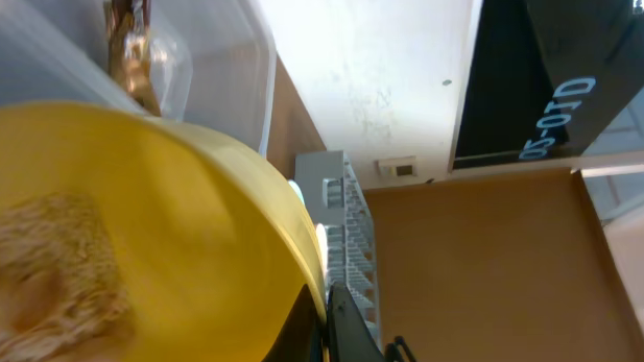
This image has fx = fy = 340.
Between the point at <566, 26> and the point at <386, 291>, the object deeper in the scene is the point at <386, 291>.
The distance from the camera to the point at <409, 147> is 103 centimeters.
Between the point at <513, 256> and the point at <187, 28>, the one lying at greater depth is the point at <513, 256>.
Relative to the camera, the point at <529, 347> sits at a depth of 100 centimeters.
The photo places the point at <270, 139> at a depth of 59 centimeters.
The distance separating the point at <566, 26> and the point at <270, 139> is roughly 60 centimeters.
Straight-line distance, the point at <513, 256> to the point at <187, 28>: 117 centimeters.
